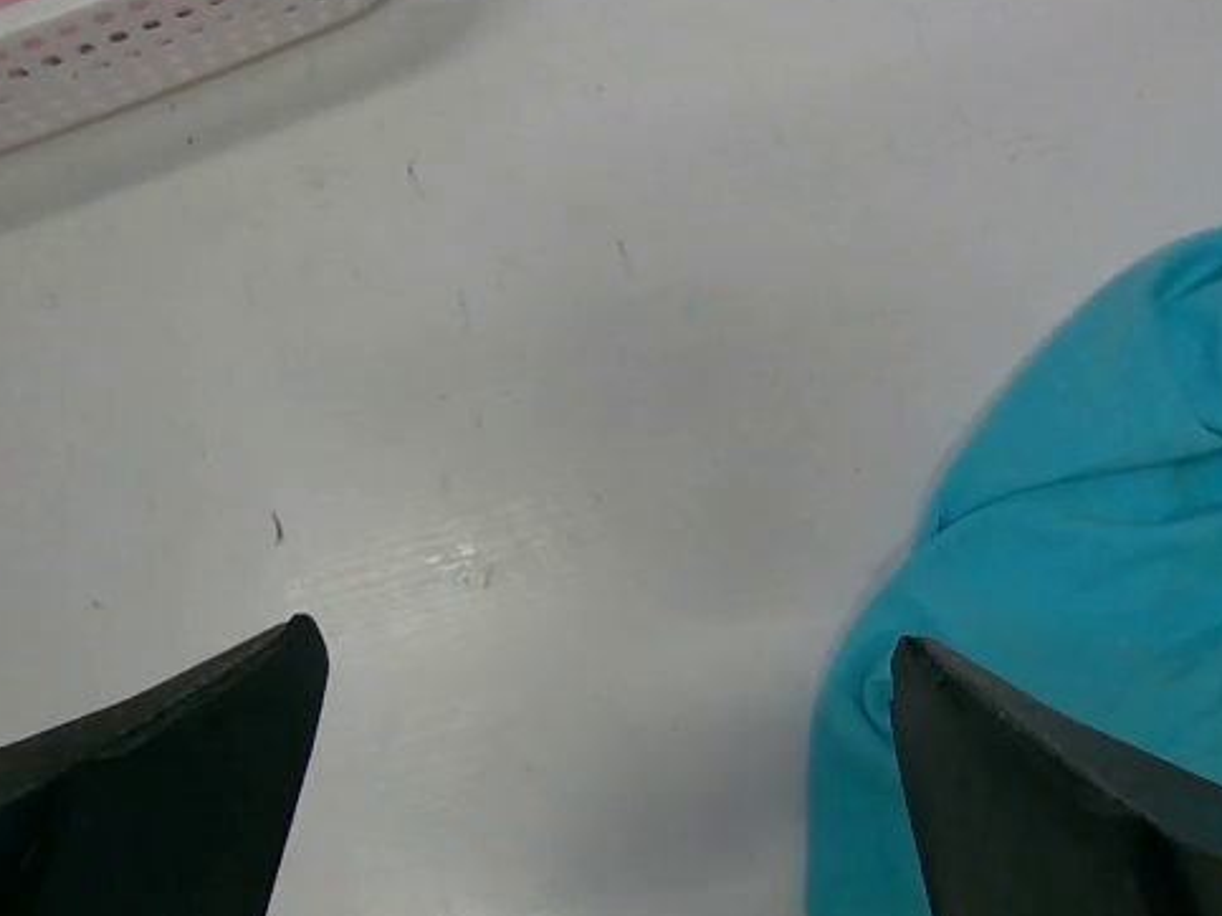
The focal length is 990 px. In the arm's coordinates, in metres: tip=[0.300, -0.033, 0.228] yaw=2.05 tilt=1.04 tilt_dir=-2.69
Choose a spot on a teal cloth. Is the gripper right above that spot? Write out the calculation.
Teal cloth: pixel (1190, 535)
Where the gripper would land: (601, 675)
Gap right in the picture ≈ 0.220 m
Gap up in the picture ≈ 0.056 m
Picture right, in the arm's axes = (cos(yaw), sin(yaw)) = (cos(2.05), sin(2.05)) = (-0.461, 0.887)
Picture up, in the arm's axes = (-sin(yaw), cos(yaw)) = (-0.887, -0.461)
Move = gap right · picture right + gap up · picture up = 0.220 · (-0.461, 0.887) + 0.056 · (-0.887, -0.461) = (-0.151, 0.169) m
Goal = tip + move = (0.300, -0.033) + (-0.151, 0.169) = (0.149, 0.136) m
Length of the move = √((-0.151)² + 0.169²) = 0.227 m
Lined up (within 0.02 m)? 0.227 ≥ 0.02, so no
